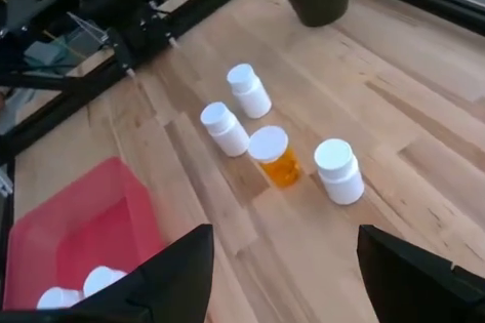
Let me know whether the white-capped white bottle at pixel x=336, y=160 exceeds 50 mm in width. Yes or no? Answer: no
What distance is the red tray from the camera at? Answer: It's 491 mm away.
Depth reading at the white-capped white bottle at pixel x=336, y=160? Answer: I'd say 308 mm.
